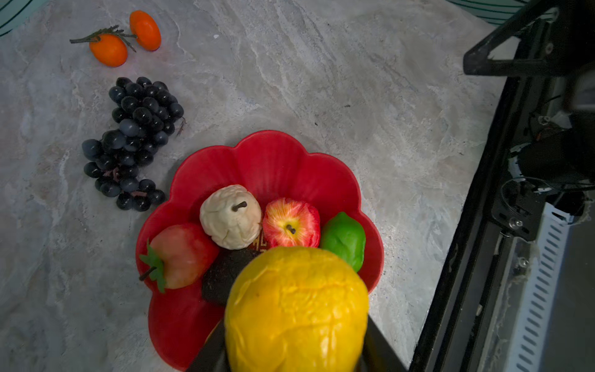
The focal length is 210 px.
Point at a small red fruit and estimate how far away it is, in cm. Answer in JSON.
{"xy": [292, 219], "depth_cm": 21.3}
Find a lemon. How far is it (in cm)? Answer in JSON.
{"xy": [296, 310], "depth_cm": 6.3}
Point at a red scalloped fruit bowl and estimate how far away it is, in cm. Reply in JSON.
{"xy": [269, 163], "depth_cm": 27.0}
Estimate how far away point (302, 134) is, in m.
0.31
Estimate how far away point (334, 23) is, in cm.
36.3
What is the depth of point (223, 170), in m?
0.26
